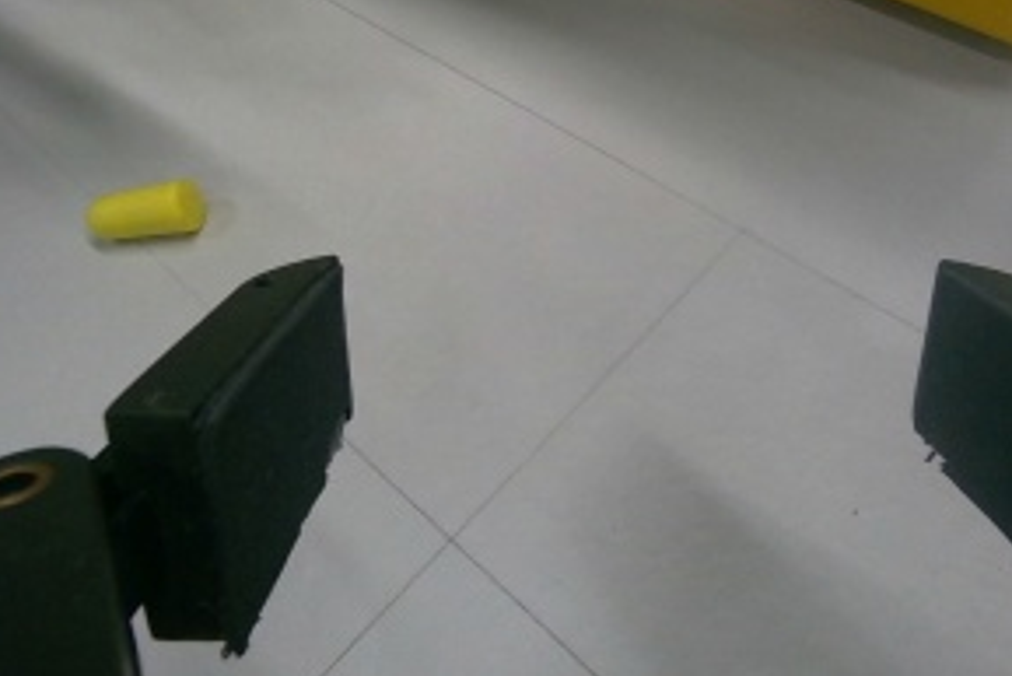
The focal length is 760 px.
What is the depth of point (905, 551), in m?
0.130
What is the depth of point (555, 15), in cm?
22.7
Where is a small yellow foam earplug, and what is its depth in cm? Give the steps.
Location: (159, 208)
Edges: (88, 217), (203, 204)
Apparent size = √((203 - 88)² + (217 - 204)²) = 116 px
True size ≈ 2.5 cm
Distance from the camera = focal length · true size / apparent size = 760 · 2.5 / 116 = 16.4 cm
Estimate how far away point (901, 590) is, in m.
0.126
